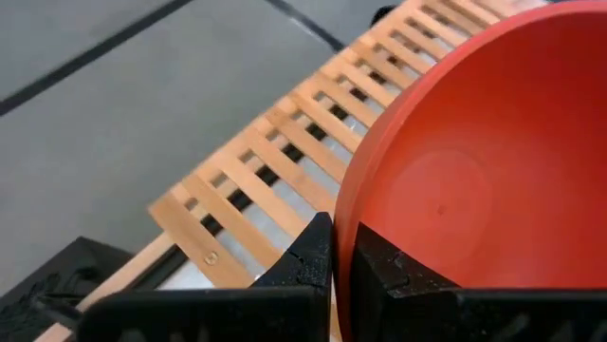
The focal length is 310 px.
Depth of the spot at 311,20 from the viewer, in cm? Roughly 166 cm from the viewpoint.
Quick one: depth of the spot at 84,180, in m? 1.16 m from the camera.
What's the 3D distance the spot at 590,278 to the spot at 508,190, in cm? It comes to 5 cm.
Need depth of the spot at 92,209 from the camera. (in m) Roughly 1.12 m.
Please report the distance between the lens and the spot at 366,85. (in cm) I'd estimate 28 cm.
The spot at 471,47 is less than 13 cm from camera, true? Yes.
